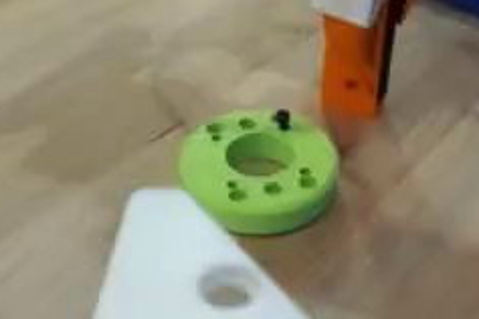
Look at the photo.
the bright green disc at (259, 168) width estimate: 0.085 metres
the bright green disc at (259, 168) distance from lens: 0.425 metres
